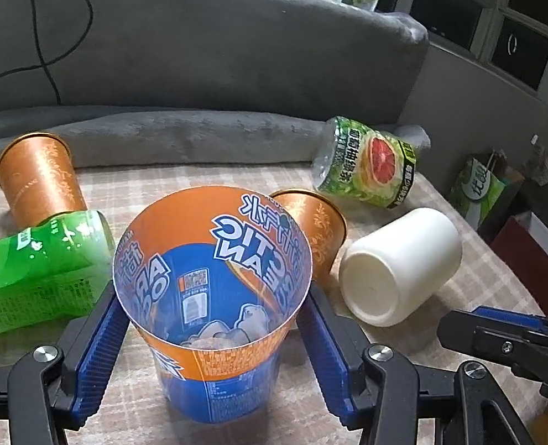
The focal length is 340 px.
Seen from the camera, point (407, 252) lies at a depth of 22.9 cm.
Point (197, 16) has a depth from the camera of 29.4 cm.
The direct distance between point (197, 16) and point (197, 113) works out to 10.4 cm.
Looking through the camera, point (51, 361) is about 6.6 cm away.
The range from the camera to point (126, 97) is 31.9 cm.
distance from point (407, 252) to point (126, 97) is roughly 30.7 cm
